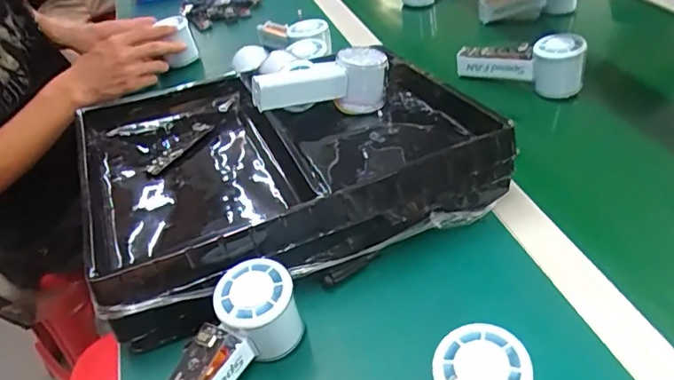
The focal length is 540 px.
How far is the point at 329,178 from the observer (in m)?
0.50

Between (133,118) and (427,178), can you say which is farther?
(133,118)

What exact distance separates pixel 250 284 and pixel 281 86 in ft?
0.77

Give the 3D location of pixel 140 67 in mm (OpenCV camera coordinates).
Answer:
(-276, -171, 754)

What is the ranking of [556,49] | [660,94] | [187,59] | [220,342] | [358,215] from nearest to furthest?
[220,342]
[358,215]
[556,49]
[187,59]
[660,94]

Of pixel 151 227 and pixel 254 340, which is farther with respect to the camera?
pixel 151 227

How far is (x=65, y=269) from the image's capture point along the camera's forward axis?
90.3cm

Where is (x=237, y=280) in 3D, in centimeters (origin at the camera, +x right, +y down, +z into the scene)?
(-7.3, 6.6, 39.6)

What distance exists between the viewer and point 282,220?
44.4 centimetres

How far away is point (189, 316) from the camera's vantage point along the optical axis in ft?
1.39

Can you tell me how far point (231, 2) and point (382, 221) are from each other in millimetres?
680

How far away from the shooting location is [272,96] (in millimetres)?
552

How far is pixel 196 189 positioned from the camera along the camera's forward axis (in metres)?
0.53

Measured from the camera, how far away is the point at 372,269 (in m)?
0.47

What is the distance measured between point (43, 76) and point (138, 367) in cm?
55.6

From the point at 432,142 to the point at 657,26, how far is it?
129.7 cm

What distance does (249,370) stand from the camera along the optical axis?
0.40 m

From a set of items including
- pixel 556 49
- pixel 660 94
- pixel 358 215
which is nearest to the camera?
pixel 358 215

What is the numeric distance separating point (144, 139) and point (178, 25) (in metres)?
0.27

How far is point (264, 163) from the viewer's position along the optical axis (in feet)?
1.74

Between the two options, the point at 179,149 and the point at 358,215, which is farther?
the point at 179,149

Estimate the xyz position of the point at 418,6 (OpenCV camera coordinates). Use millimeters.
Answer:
(139, -315, 923)

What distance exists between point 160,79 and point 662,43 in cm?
138.3
